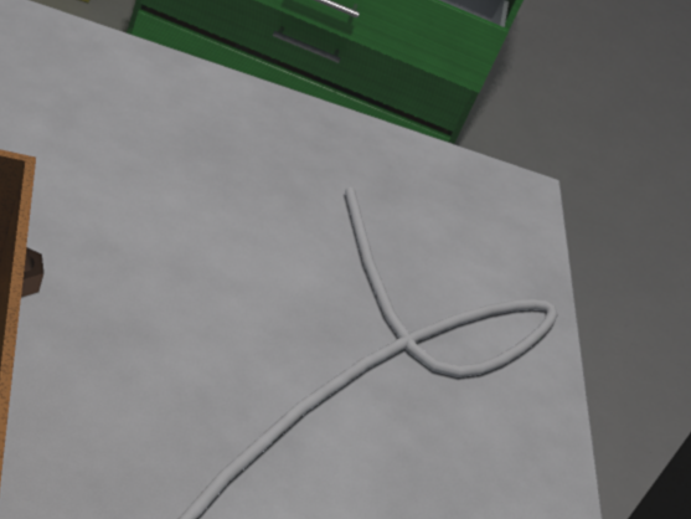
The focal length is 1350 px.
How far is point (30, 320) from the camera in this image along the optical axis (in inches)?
27.00

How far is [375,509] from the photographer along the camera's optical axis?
667 mm

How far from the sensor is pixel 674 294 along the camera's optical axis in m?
2.678

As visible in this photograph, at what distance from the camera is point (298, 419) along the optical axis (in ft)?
2.269

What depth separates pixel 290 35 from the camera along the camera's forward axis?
2.484 meters

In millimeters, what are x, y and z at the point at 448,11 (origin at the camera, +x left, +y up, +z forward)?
(-175, 419, 2302)

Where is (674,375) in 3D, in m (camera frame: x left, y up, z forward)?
(-0.604, -0.213, 2.467)

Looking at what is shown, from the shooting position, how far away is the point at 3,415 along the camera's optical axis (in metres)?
0.473

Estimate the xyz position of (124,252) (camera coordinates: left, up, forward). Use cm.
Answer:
(12.2, 0.4, 75.1)

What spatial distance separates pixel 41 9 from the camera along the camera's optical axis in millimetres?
912

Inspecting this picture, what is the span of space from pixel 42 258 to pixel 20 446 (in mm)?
134

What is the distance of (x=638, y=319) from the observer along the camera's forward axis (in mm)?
2566

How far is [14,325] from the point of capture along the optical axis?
1.666 feet
